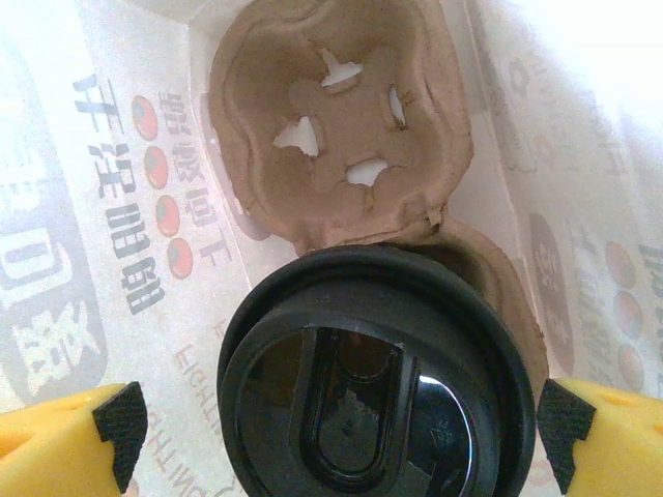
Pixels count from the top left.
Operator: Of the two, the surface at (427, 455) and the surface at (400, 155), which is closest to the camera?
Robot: The surface at (427, 455).
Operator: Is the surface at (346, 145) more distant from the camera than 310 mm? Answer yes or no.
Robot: No.
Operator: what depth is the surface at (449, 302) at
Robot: 100 mm.
